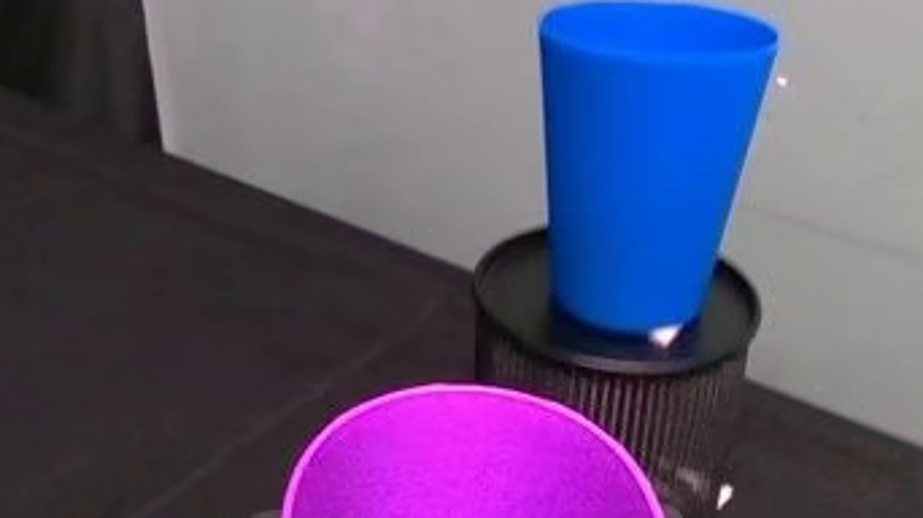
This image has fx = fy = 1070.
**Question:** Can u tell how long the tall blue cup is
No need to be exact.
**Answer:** 0.09 metres

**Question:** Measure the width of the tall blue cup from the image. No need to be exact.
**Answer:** 0.05 metres

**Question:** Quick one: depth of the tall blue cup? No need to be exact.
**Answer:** 0.26 metres

